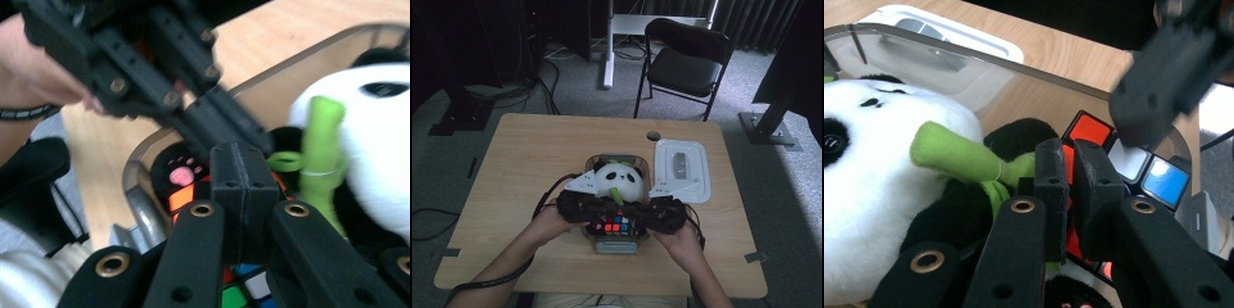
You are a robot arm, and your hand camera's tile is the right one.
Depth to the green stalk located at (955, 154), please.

~10 centimeters

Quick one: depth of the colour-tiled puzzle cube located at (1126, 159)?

~10 centimeters

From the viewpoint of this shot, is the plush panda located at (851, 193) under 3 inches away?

Nope

